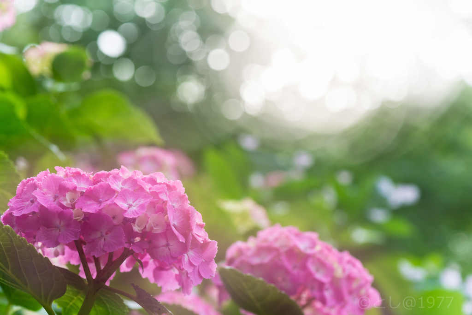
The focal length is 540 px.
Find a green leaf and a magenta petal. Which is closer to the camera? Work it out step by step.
Green leaf: pixel (114, 119), depth ≈ 61.0 cm
Magenta petal: pixel (96, 198), depth ≈ 35.7 cm
Compare the depths: 35.7 < 61.0
Answer: magenta petal
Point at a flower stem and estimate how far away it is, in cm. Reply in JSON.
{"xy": [83, 261], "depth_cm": 36.2}
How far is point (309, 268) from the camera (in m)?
0.447
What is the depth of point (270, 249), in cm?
46.0
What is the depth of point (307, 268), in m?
0.449
